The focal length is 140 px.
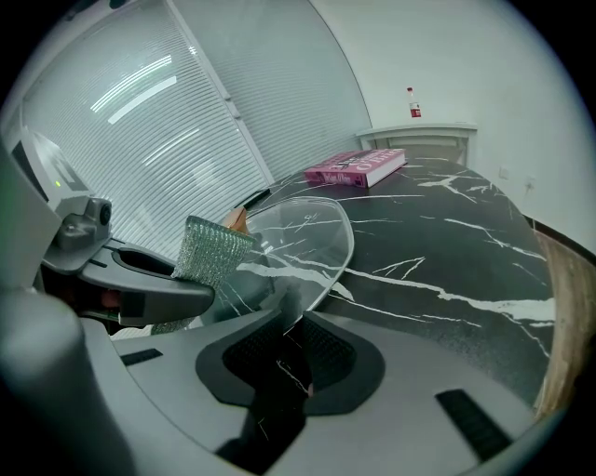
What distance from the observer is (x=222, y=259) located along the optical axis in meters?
0.115

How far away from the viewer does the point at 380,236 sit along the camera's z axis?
146 mm

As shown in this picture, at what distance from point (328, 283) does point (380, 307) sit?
5.2 centimetres

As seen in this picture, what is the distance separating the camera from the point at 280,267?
0.176m

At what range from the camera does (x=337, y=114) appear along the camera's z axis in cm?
77.0

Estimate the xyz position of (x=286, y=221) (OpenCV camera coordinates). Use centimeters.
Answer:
(-2.0, -3.5, 26.5)

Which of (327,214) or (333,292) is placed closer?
(333,292)

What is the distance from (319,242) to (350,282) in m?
0.072

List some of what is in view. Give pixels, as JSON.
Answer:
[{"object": "glass lid", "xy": [298, 232]}]

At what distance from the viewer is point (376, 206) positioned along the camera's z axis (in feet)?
0.615

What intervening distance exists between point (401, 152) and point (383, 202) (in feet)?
0.600

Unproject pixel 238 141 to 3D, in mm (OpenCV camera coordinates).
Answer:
(-268, -459, 545)

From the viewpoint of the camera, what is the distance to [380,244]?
13.8cm

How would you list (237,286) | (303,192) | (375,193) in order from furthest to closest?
(303,192) → (375,193) → (237,286)

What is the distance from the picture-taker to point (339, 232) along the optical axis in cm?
17.8

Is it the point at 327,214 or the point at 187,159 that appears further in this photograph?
the point at 187,159

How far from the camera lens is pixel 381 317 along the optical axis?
0.088 metres

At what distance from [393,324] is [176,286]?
0.159 metres
